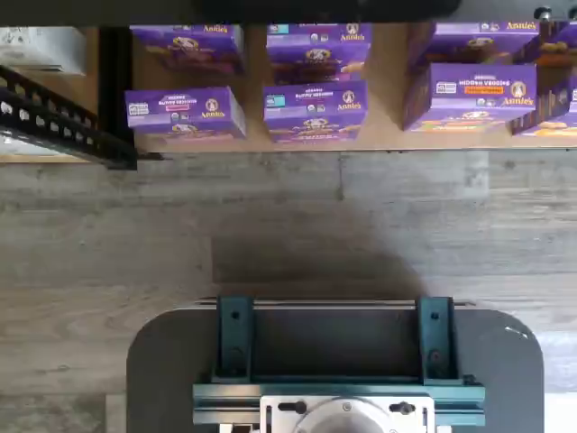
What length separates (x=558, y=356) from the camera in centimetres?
100.5

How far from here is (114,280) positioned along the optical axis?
103.0 cm

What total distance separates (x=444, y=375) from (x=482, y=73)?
39.0 cm

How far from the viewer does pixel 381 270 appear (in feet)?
3.320

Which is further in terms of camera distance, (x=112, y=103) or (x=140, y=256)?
(x=140, y=256)

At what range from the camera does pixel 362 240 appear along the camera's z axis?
1.013 m

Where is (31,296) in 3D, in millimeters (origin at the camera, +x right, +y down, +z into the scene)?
(-503, 133, 1038)

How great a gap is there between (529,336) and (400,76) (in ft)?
1.587

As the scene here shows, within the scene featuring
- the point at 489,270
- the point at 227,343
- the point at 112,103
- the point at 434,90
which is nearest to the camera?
the point at 227,343

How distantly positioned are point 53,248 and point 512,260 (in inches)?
33.73

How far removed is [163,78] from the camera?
3.095 feet

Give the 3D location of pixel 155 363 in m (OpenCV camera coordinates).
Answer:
(-0.175, 0.170, 0.681)

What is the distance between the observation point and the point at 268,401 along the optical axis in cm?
60.4

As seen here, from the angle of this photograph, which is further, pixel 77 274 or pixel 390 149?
pixel 77 274

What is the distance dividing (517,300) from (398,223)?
25.9 centimetres

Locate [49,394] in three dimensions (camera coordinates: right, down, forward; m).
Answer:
(-0.470, 0.319, 1.041)

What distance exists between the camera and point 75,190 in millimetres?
1030

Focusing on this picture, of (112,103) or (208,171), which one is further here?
(208,171)

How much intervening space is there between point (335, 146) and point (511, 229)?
1.189 feet

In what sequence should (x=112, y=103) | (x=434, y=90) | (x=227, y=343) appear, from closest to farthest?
(x=227, y=343) → (x=434, y=90) → (x=112, y=103)

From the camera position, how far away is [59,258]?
103.4 cm

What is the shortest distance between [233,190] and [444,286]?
1.415 ft

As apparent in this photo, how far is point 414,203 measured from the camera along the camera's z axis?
1009 millimetres
